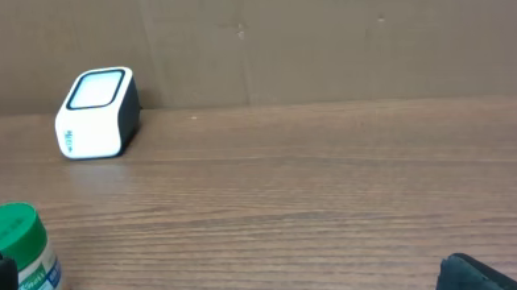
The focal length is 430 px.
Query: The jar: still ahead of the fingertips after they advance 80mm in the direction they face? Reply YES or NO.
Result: YES
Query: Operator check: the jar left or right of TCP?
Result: left
